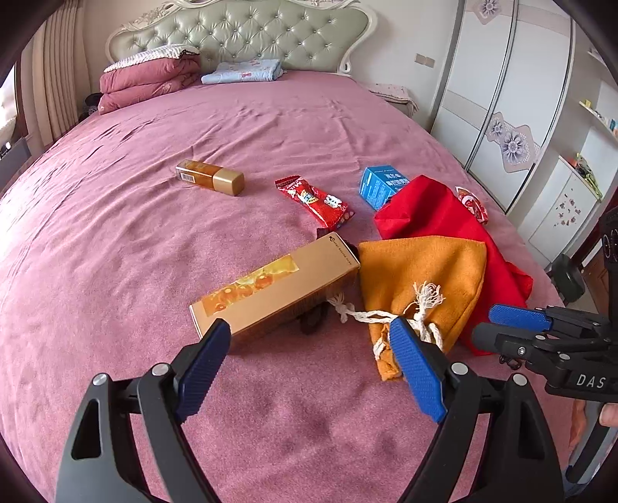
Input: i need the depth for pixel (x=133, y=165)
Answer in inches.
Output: 14.0 in
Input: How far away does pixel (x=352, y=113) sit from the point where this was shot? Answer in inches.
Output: 25.3 in
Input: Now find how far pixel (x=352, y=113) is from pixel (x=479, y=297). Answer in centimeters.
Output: 68.0 cm
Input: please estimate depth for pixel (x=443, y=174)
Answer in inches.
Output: 17.2 in
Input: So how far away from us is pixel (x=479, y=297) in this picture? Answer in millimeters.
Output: 176 mm
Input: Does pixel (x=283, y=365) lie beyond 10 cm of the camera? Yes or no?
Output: Yes
